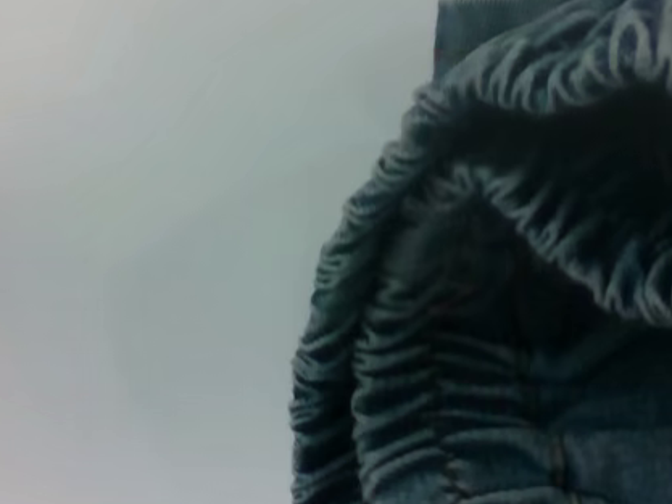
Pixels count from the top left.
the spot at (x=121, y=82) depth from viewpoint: 259 millimetres
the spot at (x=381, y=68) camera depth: 255 millimetres
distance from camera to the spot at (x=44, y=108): 258 millimetres
